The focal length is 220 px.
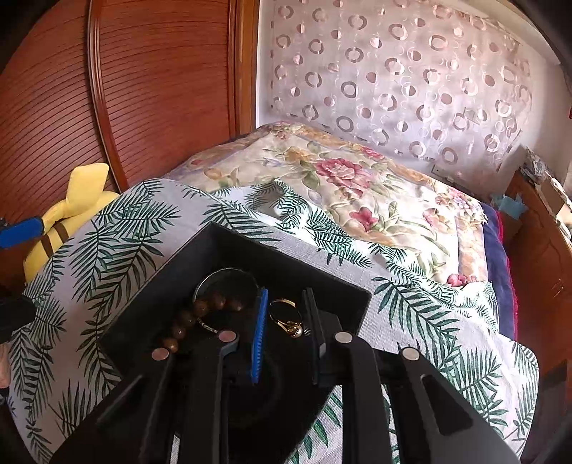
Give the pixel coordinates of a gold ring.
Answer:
(286, 325)

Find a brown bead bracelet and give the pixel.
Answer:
(193,317)

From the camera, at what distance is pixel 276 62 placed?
152.6cm

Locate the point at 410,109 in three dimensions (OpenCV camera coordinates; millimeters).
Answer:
(987, -1038, 1299)

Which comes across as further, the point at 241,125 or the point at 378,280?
the point at 241,125

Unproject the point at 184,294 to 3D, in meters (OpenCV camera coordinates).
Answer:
(-0.080, 0.043, 0.159)

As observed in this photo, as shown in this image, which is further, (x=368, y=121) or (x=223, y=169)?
(x=368, y=121)

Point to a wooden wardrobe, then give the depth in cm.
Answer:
(161, 89), 62.8 cm

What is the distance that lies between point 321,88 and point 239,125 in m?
0.939

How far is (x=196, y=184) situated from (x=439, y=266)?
0.849 m

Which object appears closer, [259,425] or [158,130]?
[259,425]

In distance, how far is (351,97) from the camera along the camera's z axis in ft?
4.864

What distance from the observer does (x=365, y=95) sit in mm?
1413

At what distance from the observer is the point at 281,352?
5.77 inches

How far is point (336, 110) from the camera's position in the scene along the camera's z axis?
162.5 centimetres

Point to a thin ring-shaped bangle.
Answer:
[214, 275]

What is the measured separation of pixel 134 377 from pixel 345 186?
87.6 cm

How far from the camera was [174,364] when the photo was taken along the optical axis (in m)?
0.064

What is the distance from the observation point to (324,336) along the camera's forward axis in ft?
0.269

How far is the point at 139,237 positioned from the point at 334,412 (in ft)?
0.891

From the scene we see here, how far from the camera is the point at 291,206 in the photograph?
646mm

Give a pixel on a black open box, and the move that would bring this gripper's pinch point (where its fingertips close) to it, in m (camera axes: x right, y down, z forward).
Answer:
(171,285), offset (-0.084, -0.004, 0.014)

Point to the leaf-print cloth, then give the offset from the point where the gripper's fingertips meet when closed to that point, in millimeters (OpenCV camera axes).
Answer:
[107,250], offset (-225, -25, 81)
